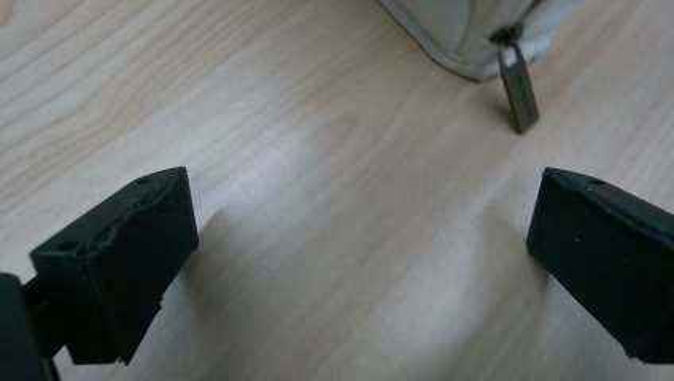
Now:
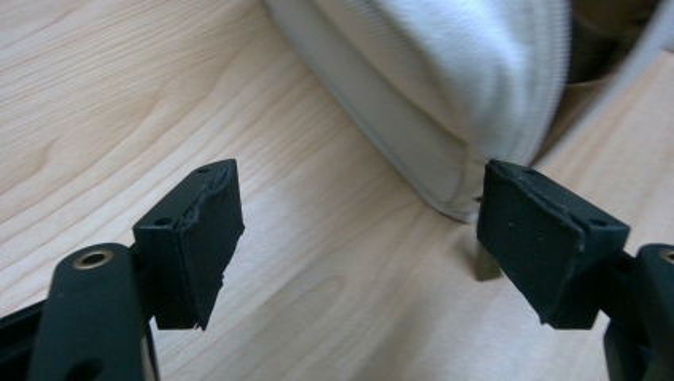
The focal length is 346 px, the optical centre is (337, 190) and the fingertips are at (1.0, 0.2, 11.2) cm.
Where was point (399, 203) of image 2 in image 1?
[402, 51]
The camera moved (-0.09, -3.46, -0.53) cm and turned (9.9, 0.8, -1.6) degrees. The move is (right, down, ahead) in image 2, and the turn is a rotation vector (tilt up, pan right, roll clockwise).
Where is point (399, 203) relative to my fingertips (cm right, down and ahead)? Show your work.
In image 1: (402, 51)
Lens distortion: small
Corrected for the turn = (402, 51) rotated by (-9.9, -0.8, 1.6) degrees = (397, 118)
Disparity in y = 118 - 203 = -85 px
Pixels from centre = 118 - 190 = -72 px
Depth = (focal length · move down - pixels from centre · move ahead) / disparity = (346 · (-3.46) - (-72) · (-0.53)) / (-85) = (-1197.16 - 38.16) / (-85) = -1235.32 / (-85) = 14.5 cm
Right of the camera = (x - centre x) · depth / focal length = (399 - 337) · 14.5 / 346 = 2.6 cm
Down from the camera = (y - centre y) · depth / focal length = (203 - 190) · 14.5 / 346 = 0.5 cm
From the fingertips = (right, down, depth) - fingertips = (2.6, 0.5, 14.5) - (1.0, 0.2, 11.2) = (1.6, 0.3, 3.3) cm
Would closing now pinch that exact spot? no
